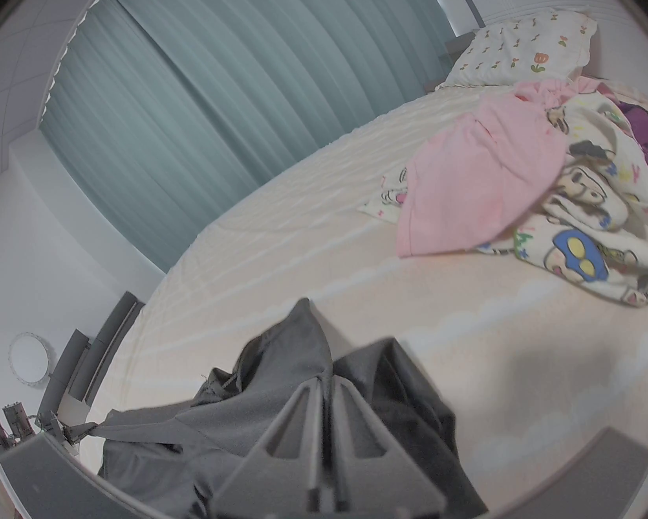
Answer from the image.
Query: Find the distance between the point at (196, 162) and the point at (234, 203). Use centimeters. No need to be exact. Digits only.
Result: 43
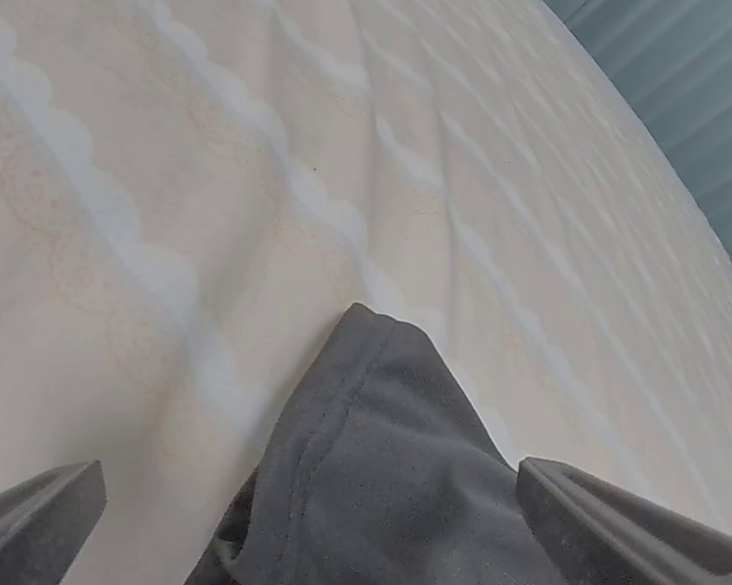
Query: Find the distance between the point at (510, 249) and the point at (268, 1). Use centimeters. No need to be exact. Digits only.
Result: 20
